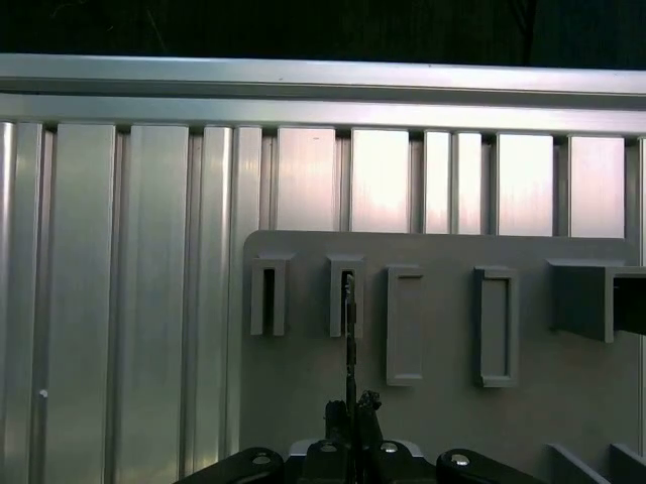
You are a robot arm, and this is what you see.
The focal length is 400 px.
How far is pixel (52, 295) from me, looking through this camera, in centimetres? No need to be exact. 21
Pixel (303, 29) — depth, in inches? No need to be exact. 41
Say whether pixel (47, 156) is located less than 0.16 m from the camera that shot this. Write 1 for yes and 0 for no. 0
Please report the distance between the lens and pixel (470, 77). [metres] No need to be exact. 0.22
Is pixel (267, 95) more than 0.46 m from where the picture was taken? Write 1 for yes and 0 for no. 0
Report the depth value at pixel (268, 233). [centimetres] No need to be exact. 21
